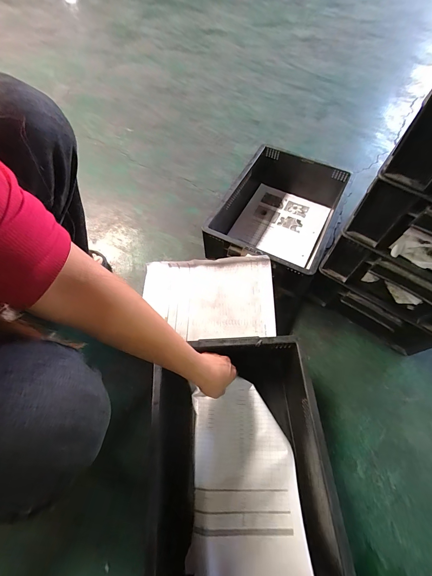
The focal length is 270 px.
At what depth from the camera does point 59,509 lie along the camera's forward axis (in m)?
0.427

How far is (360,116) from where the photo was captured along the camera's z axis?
40.31 inches

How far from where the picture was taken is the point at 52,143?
30.1 centimetres

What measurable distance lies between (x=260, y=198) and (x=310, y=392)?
21.81 inches

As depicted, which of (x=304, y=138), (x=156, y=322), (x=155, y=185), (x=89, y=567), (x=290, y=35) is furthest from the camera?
(x=290, y=35)

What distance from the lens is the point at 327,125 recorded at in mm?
991

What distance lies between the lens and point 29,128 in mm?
276

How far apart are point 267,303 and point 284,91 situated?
1003mm

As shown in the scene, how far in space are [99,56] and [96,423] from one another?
152.9 centimetres

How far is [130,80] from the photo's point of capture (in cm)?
106.9

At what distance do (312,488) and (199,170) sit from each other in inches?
31.65

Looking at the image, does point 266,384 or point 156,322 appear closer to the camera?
point 156,322

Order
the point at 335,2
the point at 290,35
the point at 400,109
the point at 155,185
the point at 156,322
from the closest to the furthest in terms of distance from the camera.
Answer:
the point at 156,322 < the point at 155,185 < the point at 400,109 < the point at 290,35 < the point at 335,2

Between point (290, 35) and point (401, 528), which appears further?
point (290, 35)

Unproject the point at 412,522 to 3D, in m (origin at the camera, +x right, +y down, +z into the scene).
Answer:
(0.312, 0.373, 0.433)

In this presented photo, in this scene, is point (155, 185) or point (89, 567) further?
point (155, 185)

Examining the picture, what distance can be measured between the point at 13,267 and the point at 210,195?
63.7 cm

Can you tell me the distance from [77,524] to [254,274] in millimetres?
511

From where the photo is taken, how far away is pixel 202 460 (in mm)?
428

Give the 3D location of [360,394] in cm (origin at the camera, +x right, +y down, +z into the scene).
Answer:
(28.0, 20.8, 52.8)

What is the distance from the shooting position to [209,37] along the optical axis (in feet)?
4.179

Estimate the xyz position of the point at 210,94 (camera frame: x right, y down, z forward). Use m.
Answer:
(-0.020, -0.741, 1.043)

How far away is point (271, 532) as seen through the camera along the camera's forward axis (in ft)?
1.306
